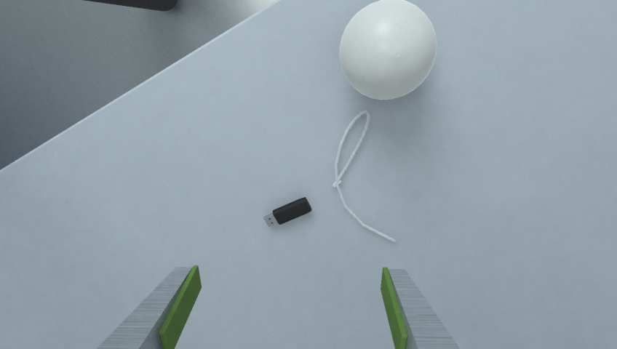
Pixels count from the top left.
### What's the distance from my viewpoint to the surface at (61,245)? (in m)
0.376 m

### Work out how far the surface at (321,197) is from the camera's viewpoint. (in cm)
35.1 cm

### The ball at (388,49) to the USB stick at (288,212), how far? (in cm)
18.8 cm

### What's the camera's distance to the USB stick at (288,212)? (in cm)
34.8 cm

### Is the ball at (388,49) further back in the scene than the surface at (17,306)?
no

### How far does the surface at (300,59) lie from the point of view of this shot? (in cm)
29.8 cm

